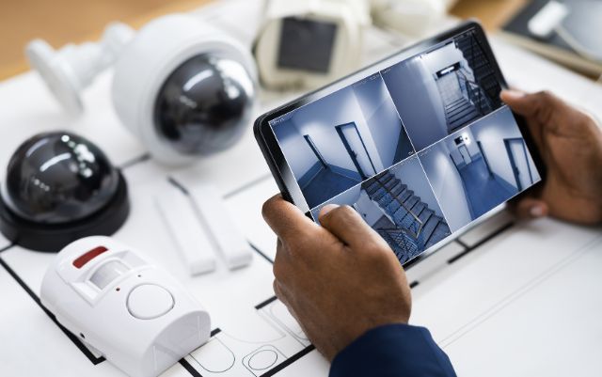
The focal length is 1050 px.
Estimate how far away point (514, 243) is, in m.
0.891
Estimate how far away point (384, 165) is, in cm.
81.6
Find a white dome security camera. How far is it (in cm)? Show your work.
Position in the image: (163, 84)
Edge pixels: (29, 55), (253, 104)
Size in the image = sqrt((253 - 29)^2 + (104 - 55)^2) = 229 px
Actual size ≈ 20.4 cm
Depth = focal length * actual size / size in the image = 1050 * 20.4 / 229 = 93.5 cm
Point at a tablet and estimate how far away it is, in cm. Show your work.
Position in the image: (407, 143)
Edge pixels: (266, 160), (526, 129)
Size in the image = sqrt((526 - 266)^2 + (160 - 129)^2) = 262 px
Actual size ≈ 20.7 cm
Depth = focal length * actual size / size in the image = 1050 * 20.7 / 262 = 83.0 cm
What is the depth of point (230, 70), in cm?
93.7
